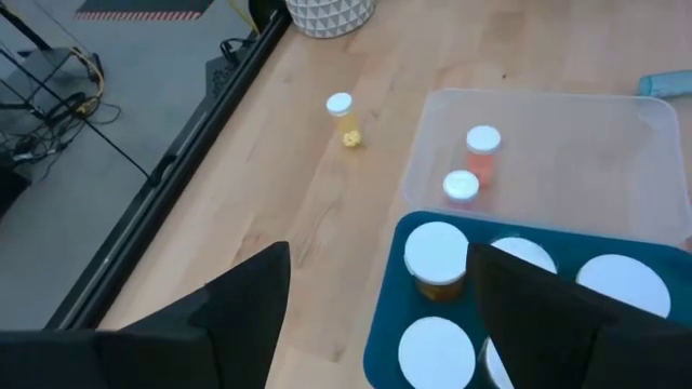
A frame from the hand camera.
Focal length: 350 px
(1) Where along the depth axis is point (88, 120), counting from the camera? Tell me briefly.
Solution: The distance between the lens and point (88, 120) is 210.9 centimeters.
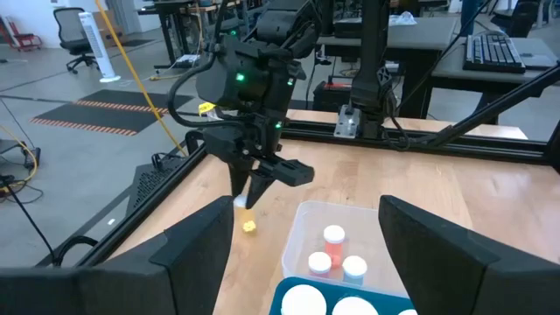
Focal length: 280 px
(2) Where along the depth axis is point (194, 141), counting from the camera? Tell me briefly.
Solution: The distance between the lens and point (194, 141) is 70.1 centimeters.
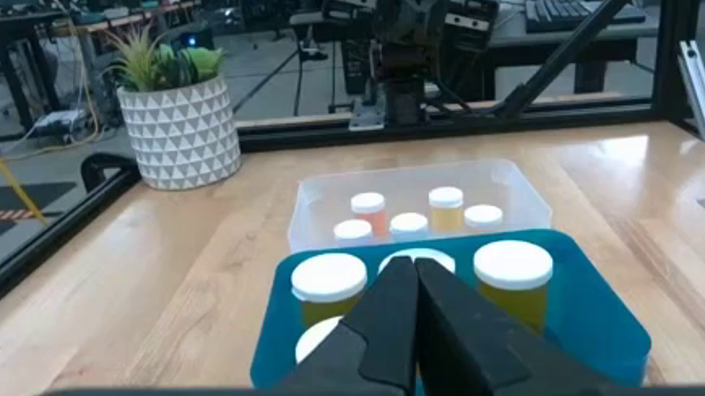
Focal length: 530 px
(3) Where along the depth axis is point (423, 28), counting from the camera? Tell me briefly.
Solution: The distance between the lens and point (423, 28) is 51.5 centimeters.
